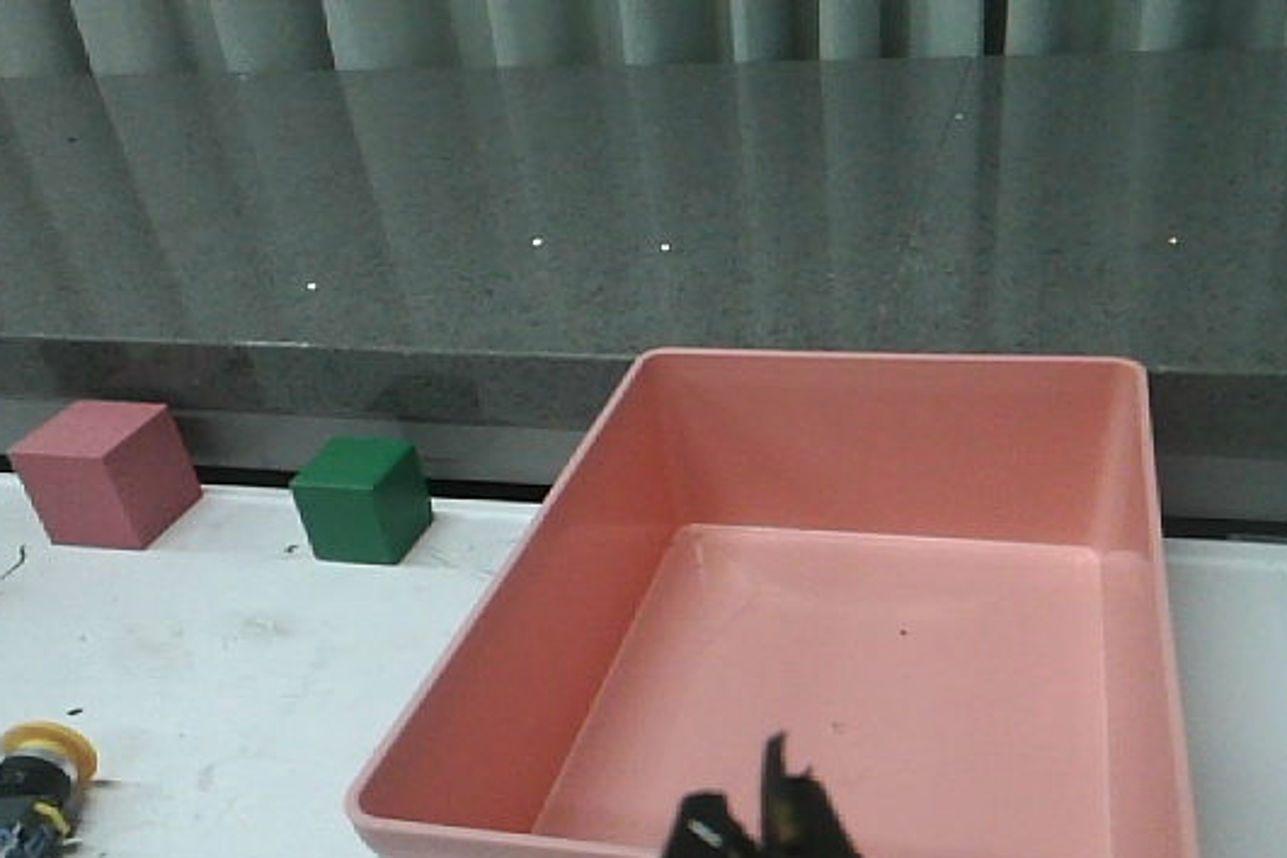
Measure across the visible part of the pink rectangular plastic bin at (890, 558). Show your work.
Actual size ≈ 23.4 cm
Opposite edges: (457, 641), (1180, 742)
Size in pixels = sqrt((1180 - 457)^2 + (742 - 641)^2) = 730 px
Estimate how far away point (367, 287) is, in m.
0.711
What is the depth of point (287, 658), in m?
0.579
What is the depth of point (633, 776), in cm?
48.6
